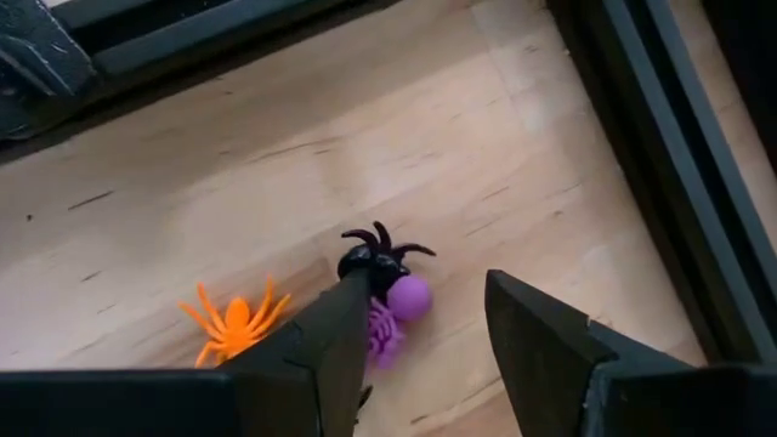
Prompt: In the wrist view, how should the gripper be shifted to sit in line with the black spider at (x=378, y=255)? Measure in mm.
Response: Left 16 mm and up 6 mm

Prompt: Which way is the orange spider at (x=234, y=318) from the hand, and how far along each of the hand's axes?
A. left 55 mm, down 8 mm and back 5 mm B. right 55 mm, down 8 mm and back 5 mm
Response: A. left 55 mm, down 8 mm and back 5 mm

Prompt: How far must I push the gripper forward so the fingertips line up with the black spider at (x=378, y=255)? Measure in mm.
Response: 6 mm

